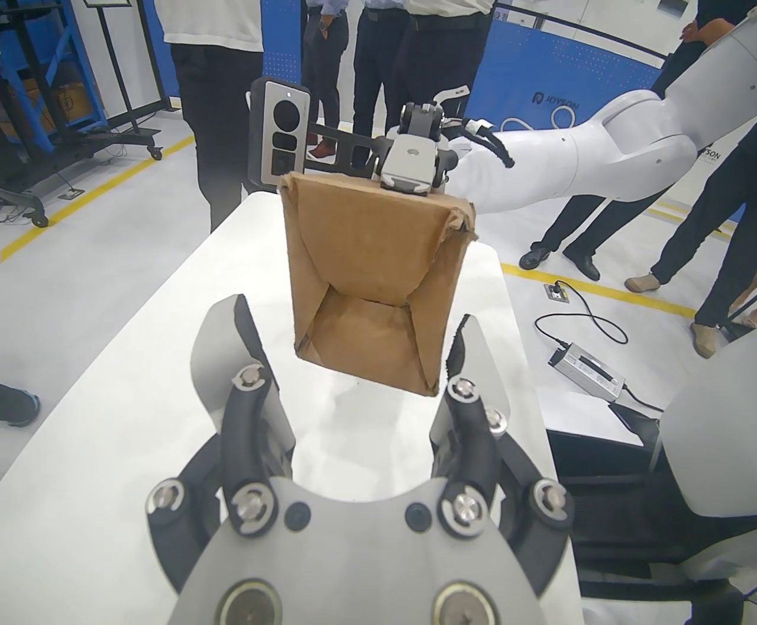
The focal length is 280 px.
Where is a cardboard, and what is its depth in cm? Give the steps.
Position in the image: (374, 257)
Edge pixels: (288, 258), (452, 299)
Size in pixels = √((452 − 288)² + (299 − 258)²) = 169 px
True size ≈ 6.9 cm
Depth = focal length × true size ÷ size in pixels = 280 × 6.9 ÷ 169 = 11.4 cm
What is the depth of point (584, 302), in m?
1.524
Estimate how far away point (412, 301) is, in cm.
12.1
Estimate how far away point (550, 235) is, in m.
1.605
